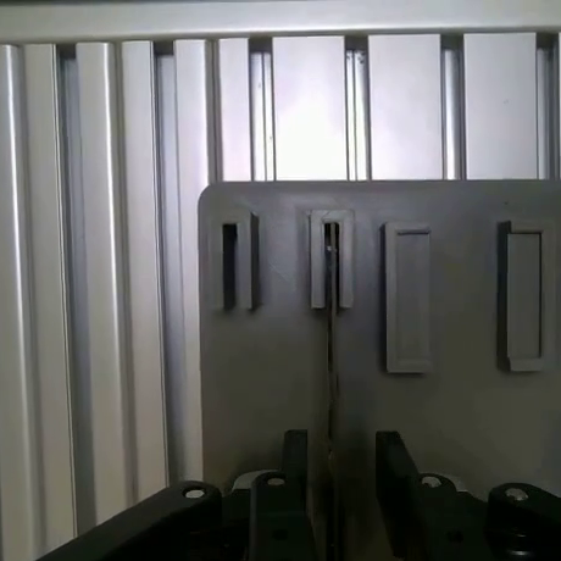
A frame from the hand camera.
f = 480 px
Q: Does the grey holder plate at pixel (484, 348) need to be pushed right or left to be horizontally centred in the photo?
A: Left
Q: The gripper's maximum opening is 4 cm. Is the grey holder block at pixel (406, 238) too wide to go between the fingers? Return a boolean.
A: False
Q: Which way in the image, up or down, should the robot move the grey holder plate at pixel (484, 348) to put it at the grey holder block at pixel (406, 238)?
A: Up
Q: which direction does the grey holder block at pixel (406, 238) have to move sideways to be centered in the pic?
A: Left
